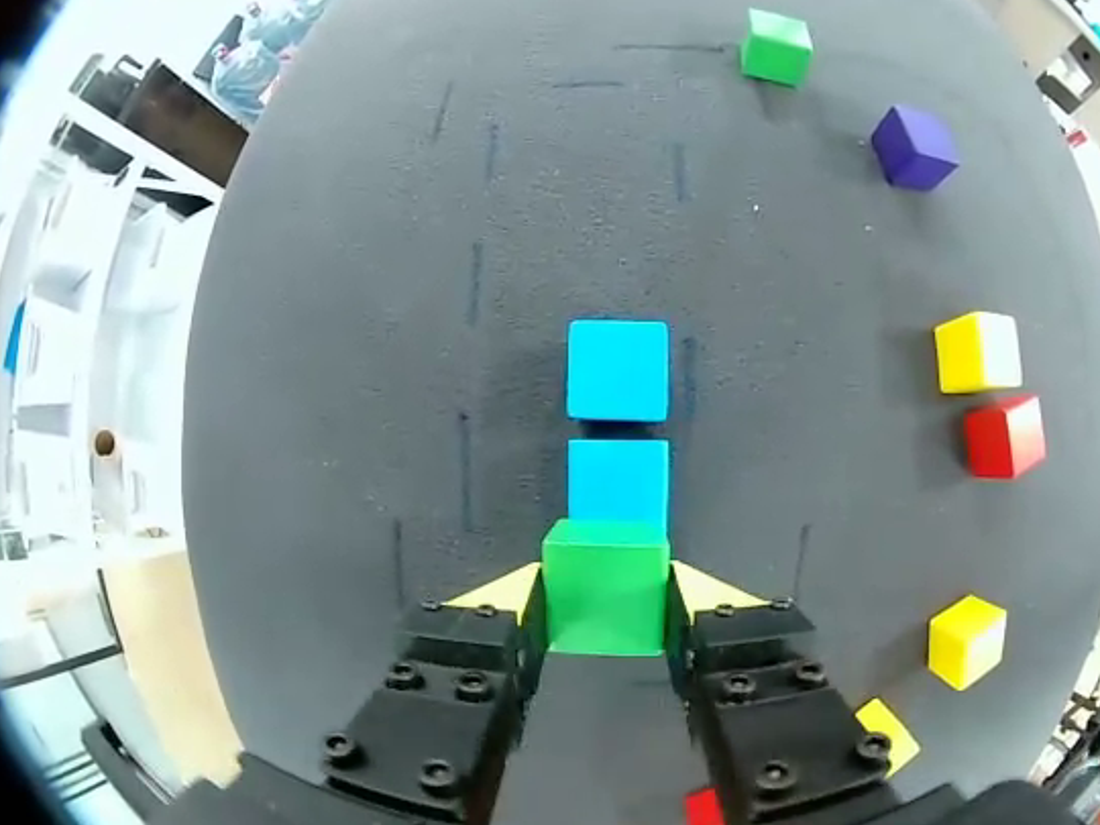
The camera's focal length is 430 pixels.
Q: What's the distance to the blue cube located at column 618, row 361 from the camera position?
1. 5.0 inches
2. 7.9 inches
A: 1. 5.0 inches
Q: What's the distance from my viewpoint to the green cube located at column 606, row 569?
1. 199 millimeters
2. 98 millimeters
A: 2. 98 millimeters
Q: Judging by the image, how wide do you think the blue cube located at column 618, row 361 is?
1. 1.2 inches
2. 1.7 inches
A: 1. 1.2 inches
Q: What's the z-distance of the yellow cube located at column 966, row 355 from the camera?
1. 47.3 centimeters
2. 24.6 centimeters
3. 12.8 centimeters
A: 3. 12.8 centimeters
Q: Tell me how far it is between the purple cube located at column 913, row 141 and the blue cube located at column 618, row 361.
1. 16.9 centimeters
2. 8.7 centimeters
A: 1. 16.9 centimeters
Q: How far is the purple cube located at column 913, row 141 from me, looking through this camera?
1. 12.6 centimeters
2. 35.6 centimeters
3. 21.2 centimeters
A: 1. 12.6 centimeters
